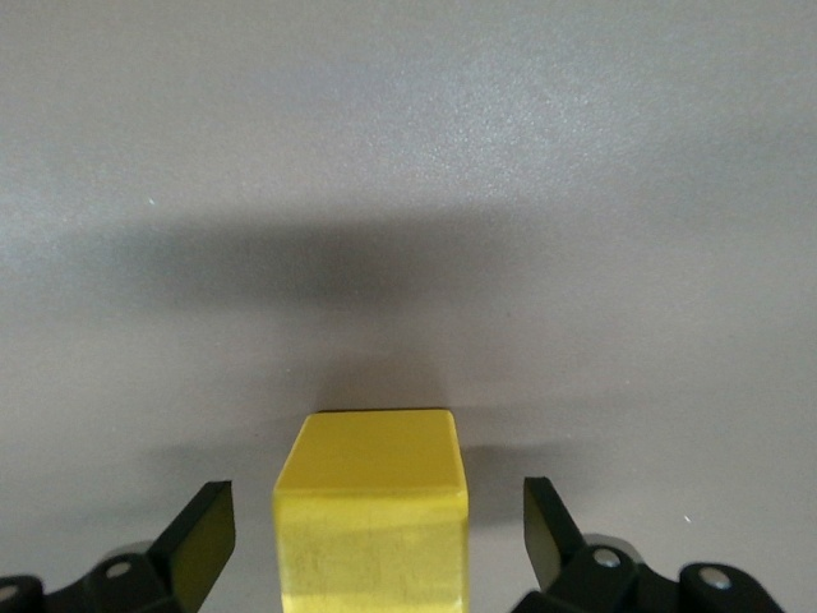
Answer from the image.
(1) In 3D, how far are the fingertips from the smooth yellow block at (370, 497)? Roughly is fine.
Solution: ~4 centimeters
